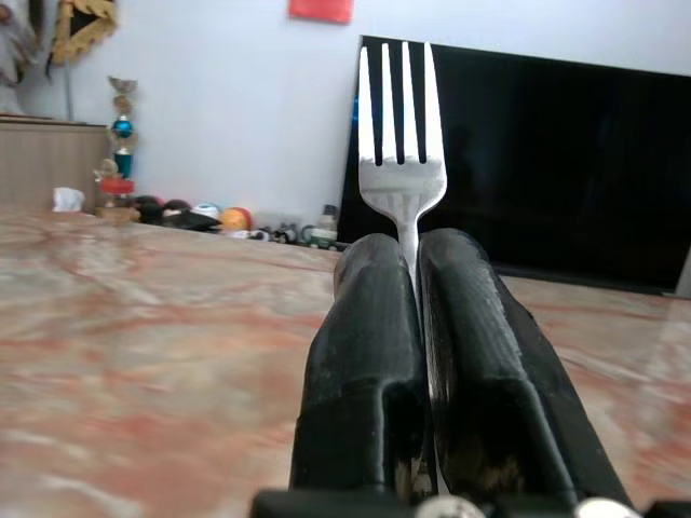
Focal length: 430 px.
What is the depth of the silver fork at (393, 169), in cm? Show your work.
Real span ≈ 2.3 cm
Opposite edges: (360, 169), (445, 169)
Span in the image = 445 - 360 = 85 px
Distance = focal length · real span / span in the image = 430 · 2.3 / 85 = 11.6 cm
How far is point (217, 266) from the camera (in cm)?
78.6
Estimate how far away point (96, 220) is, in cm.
97.3
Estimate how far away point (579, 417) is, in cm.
6.6
